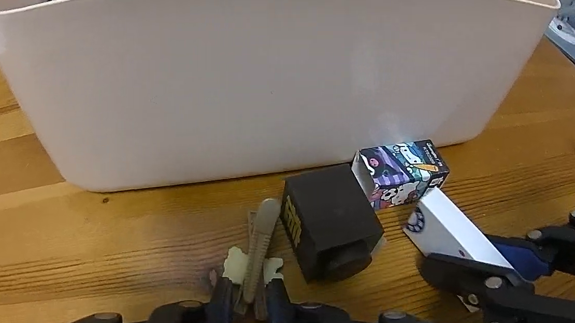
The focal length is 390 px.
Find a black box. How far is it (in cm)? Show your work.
Location: (332, 224)
Edge pixels: (310, 171), (352, 275)
Span in the image = √((352 − 310)² + (275 − 171)²) = 112 px
Actual span ≈ 5.1 cm
Depth = focal length × actual span / span in the image = 390 × 5.1 / 112 = 17.8 cm
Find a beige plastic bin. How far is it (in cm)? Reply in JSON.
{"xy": [217, 33], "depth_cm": 12.3}
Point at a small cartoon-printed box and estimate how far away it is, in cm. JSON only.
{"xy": [395, 173], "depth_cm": 19.1}
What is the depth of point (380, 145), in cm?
20.3
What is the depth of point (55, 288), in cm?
17.2
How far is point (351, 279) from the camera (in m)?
0.182
